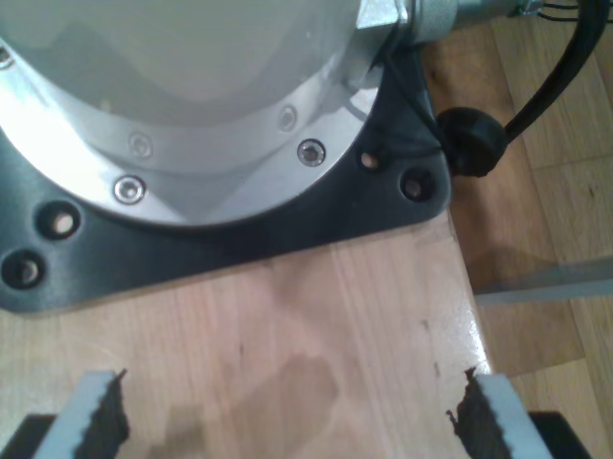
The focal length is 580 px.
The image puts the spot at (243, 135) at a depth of 15.7cm.
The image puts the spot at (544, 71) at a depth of 109.5cm.
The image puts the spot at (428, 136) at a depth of 19.6cm.
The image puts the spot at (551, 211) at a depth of 104.7cm.
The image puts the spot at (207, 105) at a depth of 13.3cm.
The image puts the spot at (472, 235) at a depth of 101.8cm.
